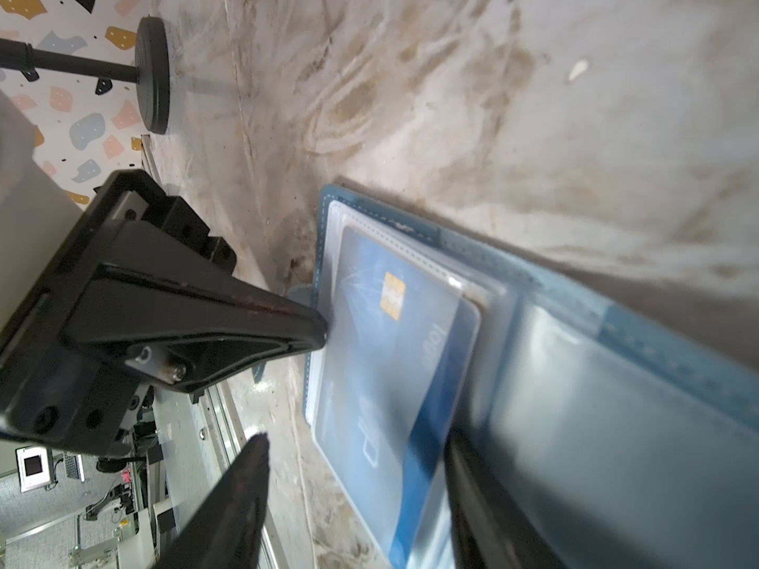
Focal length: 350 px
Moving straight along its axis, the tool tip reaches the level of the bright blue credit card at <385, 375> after 1.7 cm.
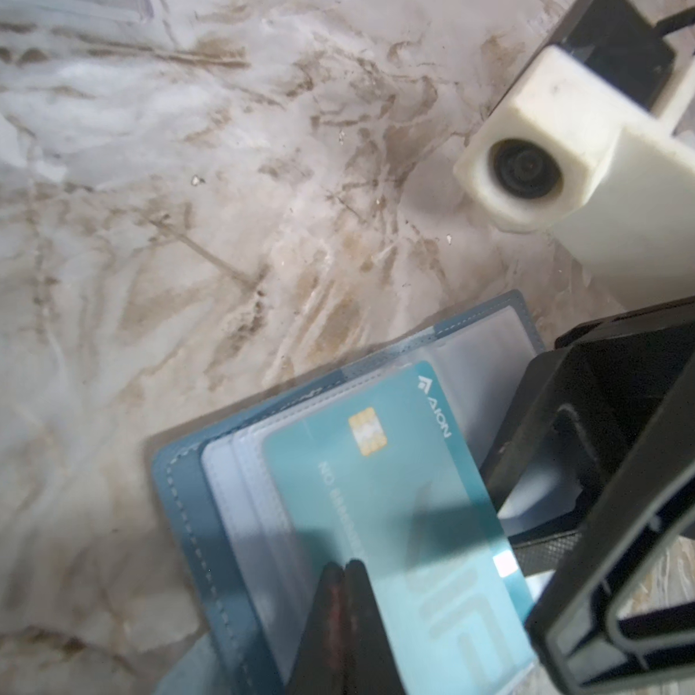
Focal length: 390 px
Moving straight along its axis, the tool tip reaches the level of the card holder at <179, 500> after 0.6 cm.
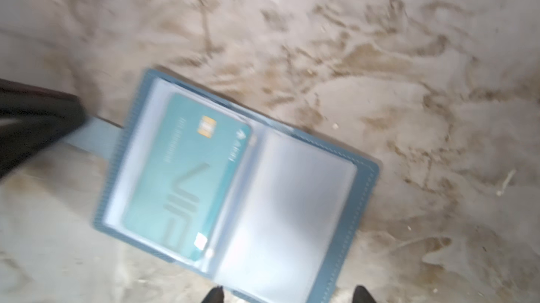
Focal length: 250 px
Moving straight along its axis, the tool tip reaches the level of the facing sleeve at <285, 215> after 6.0 cm.
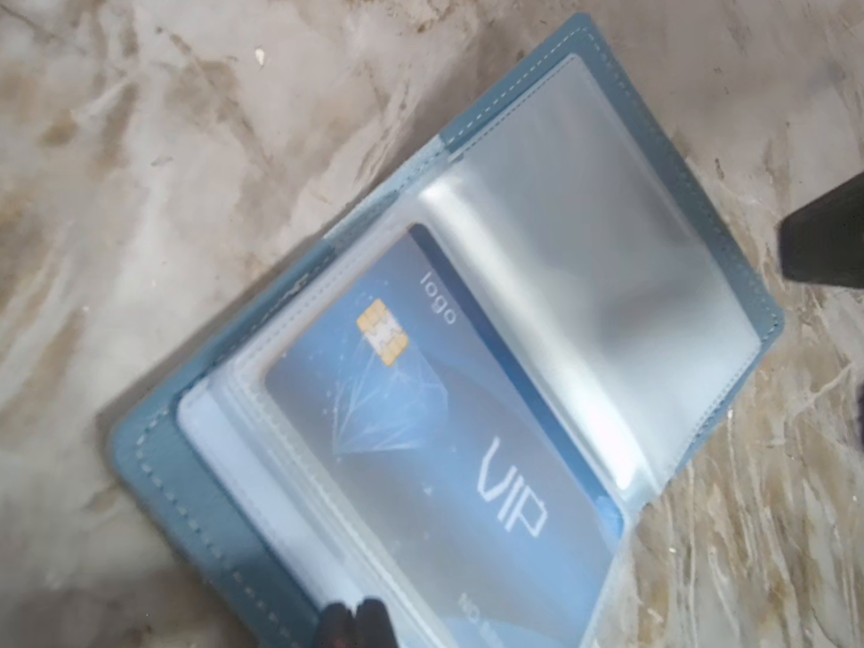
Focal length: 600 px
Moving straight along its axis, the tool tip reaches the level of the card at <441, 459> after 2.8 cm.
